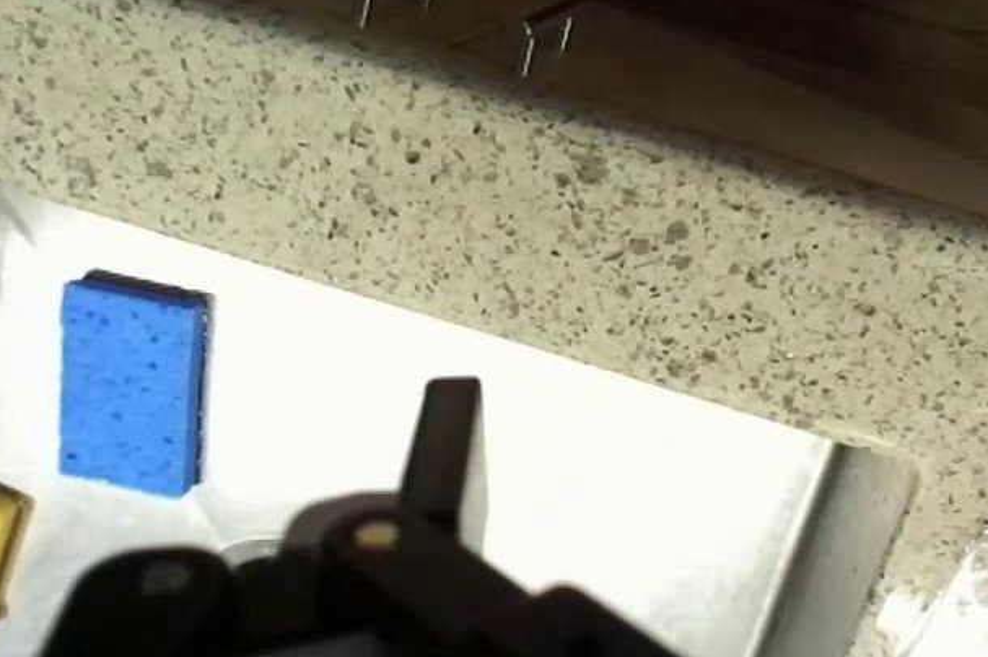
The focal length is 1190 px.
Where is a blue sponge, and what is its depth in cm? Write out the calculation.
Location: (132, 319)
Opposite edges: (63, 381), (203, 388)
Apparent size = √((203 − 63)² + (388 − 381)²) = 140 px
True size ≈ 7.9 cm
Distance = focal length × true size ÷ apparent size = 1190 × 7.9 ÷ 140 = 67.2 cm
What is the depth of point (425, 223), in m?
0.435
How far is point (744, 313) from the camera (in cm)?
42.8
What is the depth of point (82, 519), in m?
0.683
